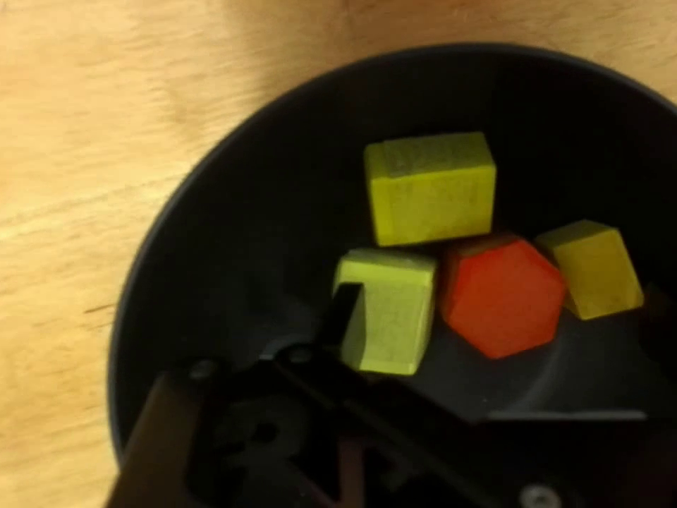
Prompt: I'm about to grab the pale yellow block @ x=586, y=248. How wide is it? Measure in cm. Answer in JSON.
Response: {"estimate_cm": 2.0}

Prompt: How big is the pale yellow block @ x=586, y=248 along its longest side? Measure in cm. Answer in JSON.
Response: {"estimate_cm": 3.1}

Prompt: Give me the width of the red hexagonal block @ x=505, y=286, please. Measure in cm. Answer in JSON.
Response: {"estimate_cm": 3.8}

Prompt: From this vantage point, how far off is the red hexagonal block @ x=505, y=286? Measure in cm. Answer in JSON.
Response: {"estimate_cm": 15.7}

